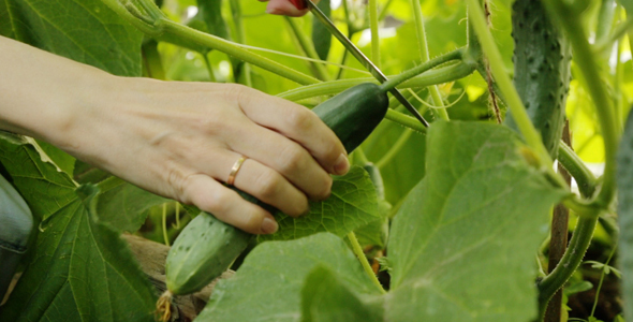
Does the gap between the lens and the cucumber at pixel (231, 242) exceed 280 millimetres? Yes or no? Yes.
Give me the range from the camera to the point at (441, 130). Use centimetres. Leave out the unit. 42.6
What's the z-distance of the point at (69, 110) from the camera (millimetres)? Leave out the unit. 504
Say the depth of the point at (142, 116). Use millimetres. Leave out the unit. 496
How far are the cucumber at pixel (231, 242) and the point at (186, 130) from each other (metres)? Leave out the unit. 0.070
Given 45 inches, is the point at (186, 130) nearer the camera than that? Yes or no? Yes.
